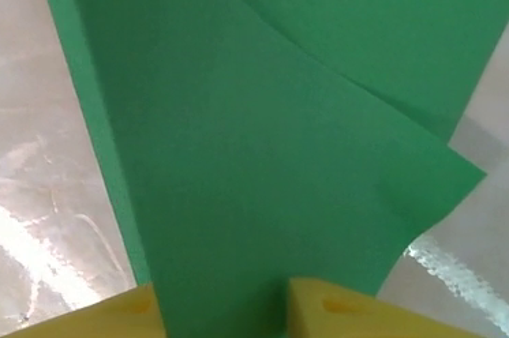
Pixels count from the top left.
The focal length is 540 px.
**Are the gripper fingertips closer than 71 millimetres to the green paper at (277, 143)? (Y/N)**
Y

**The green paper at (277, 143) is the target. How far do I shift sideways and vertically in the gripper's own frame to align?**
right by 7 millimetres, up by 21 millimetres

